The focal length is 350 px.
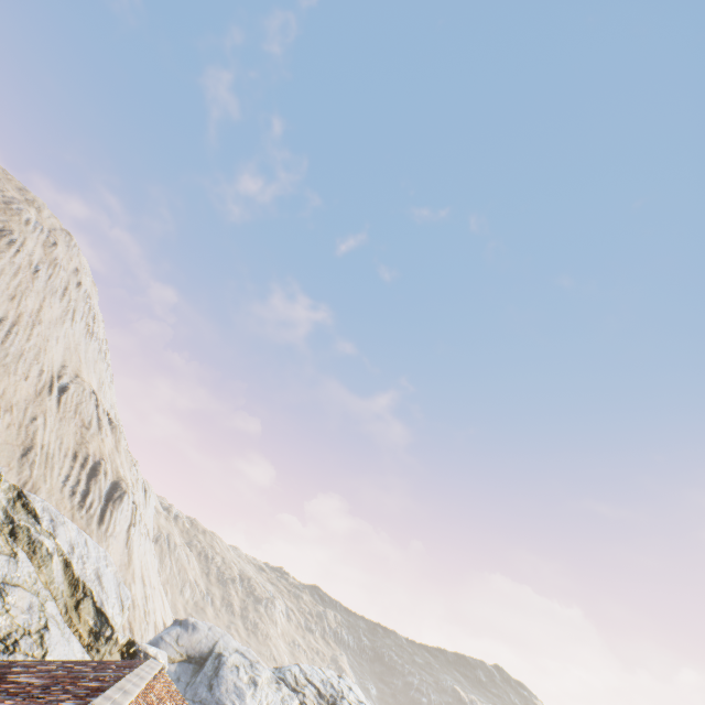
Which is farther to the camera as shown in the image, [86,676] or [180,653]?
[180,653]

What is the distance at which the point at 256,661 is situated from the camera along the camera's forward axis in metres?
22.6

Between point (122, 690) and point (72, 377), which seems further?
point (72, 377)

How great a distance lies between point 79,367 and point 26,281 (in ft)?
44.6

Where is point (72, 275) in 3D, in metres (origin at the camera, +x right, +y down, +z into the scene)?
(-49.61, -13.55, 62.38)

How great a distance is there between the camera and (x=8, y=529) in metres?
14.1

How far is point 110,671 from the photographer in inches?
348

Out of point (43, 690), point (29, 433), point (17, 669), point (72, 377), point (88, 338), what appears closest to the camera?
point (43, 690)

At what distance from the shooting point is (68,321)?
55.9 m

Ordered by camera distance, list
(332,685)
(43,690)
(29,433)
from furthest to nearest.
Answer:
1. (29,433)
2. (332,685)
3. (43,690)

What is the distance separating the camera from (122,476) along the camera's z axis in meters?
45.0

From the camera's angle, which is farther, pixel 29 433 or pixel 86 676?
pixel 29 433

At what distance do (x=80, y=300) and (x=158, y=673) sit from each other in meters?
69.8

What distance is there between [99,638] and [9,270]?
49.2 meters

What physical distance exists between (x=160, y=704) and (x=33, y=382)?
45.3 m

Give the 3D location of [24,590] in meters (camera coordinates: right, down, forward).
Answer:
(-11.72, 8.53, 12.60)

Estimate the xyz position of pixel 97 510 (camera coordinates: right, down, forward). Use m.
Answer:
(-26.72, 16.56, 36.94)

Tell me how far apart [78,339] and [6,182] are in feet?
92.7

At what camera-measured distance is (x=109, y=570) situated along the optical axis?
17766 millimetres

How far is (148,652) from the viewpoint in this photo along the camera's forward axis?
53.7ft

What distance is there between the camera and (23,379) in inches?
1528

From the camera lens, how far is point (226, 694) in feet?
59.3

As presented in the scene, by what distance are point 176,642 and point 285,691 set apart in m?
7.23
